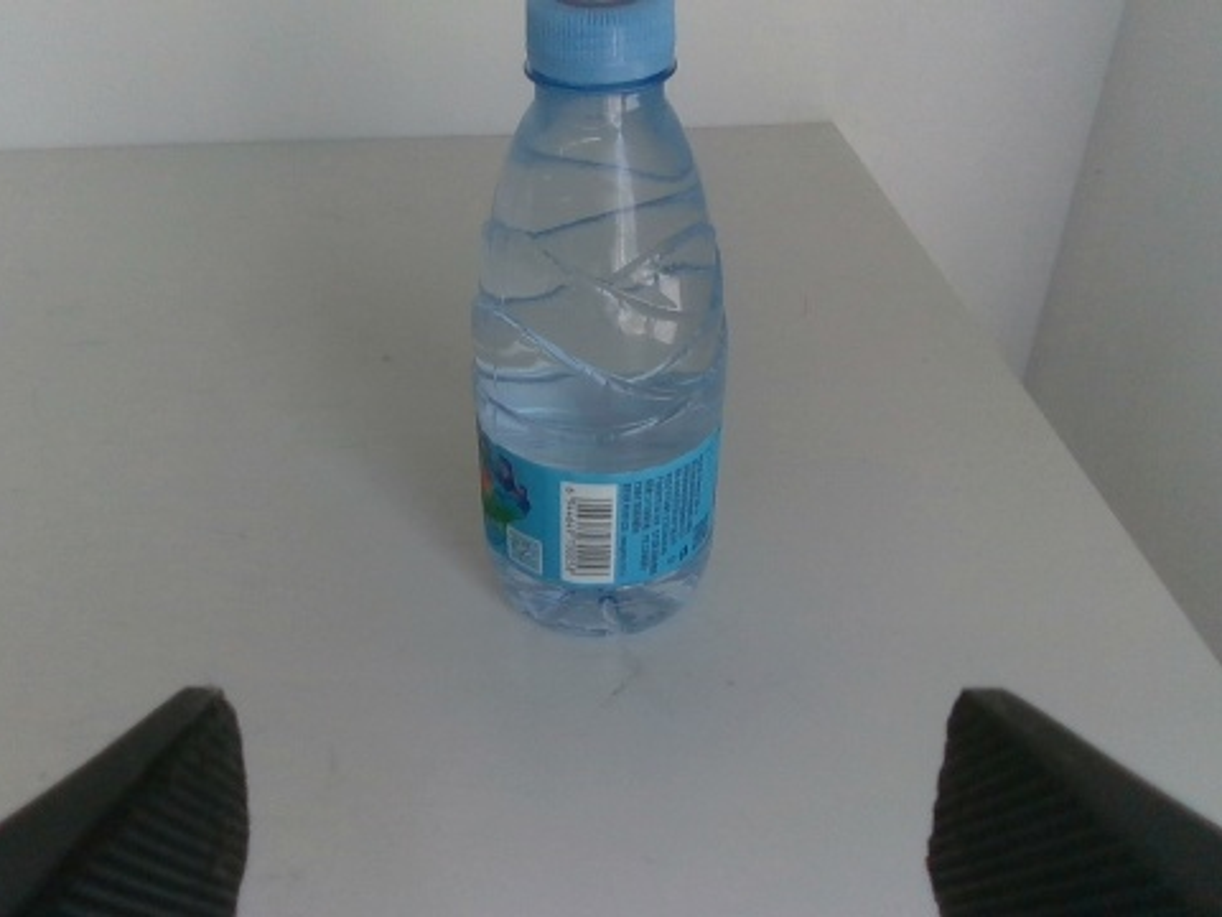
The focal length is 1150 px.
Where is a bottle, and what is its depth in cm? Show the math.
Position in the image: (599, 360)
Opposite edges: (472, 318), (726, 318)
Size in the image = 726 - 472 = 254 px
True size ≈ 6.2 cm
Depth = focal length * true size / size in the image = 1150 * 6.2 / 254 = 28.1 cm
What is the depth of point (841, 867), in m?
0.27
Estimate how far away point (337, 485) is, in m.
0.38
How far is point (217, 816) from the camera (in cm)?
10.9
